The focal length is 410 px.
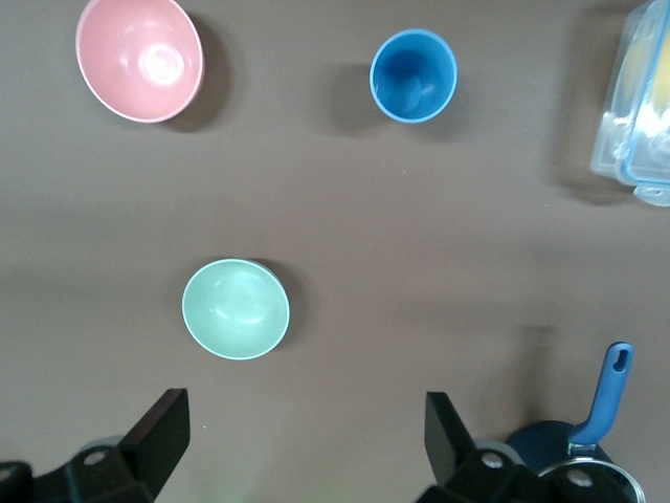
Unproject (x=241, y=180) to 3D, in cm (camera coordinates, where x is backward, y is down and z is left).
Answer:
(-51.8, -9.2, 12.3)

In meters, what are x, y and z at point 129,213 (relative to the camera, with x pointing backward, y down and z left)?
(-0.531, -0.053, 0.274)

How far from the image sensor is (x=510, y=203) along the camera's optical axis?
519 millimetres

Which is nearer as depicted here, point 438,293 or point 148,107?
point 148,107

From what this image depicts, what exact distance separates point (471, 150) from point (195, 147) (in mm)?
346

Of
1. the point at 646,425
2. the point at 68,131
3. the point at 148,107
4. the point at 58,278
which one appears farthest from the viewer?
the point at 646,425

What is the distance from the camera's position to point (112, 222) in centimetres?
53.4

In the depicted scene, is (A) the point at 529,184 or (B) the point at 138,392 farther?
(B) the point at 138,392

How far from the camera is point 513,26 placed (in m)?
0.466

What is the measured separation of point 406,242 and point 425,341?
0.479ft

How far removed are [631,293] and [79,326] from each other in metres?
0.772

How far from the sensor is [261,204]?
1.723ft

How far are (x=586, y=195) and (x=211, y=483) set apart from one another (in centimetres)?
69.4

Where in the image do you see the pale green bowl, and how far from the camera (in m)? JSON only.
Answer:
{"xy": [236, 309], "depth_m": 0.549}

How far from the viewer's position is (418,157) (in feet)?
1.660

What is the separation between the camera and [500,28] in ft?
1.532

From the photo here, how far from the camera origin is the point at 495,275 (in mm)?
543

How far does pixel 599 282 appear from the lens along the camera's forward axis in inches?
21.39
